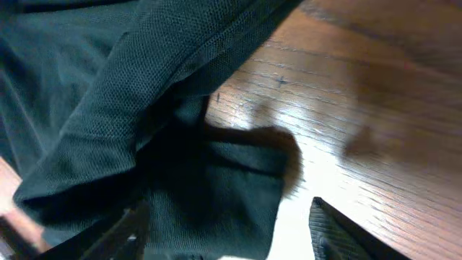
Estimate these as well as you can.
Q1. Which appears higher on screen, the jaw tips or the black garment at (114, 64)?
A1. the black garment at (114, 64)

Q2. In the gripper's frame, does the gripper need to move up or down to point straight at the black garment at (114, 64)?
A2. up

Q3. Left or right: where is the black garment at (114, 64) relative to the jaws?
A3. left

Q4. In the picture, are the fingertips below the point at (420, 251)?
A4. no

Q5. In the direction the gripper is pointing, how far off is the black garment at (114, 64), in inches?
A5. 0.6

